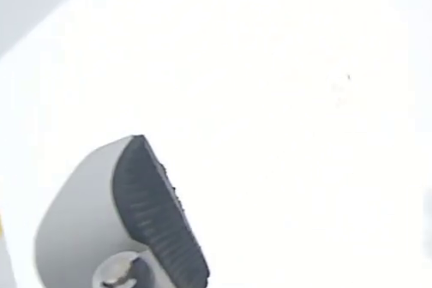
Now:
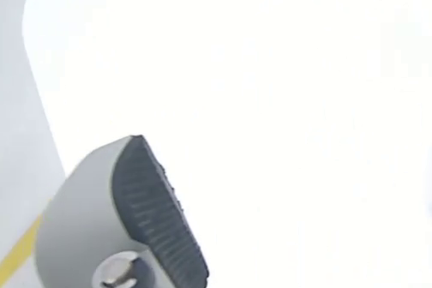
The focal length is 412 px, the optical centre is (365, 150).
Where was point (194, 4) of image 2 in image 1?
[174, 103]
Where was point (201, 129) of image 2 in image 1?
hidden
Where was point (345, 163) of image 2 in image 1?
[296, 242]
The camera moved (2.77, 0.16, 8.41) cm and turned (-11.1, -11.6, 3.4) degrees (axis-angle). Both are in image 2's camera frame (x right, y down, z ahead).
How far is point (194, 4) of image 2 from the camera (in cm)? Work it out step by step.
Same point in image 1: (174, 103)
Lens distortion: small
With the camera's turn undone = (174, 103) rotated by (11.1, 11.6, -3.4) degrees = (258, 34)
Disparity in x = 258 - 194 = 64 px
Pixels from centre = 258 - 365 = -107 px
Depth = (focal length × move right - pixels from centre × move ahead) / disparity = (412 × 2.77 - (-107) × 8.41) / 64 = (1141.24 - (-899.87)) / 64 = 2041.11 / 64 = 31.9 cm
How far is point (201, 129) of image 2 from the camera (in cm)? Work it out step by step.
Same point in image 1: hidden, so can't triangulate
Depth ≈ 32.1 cm
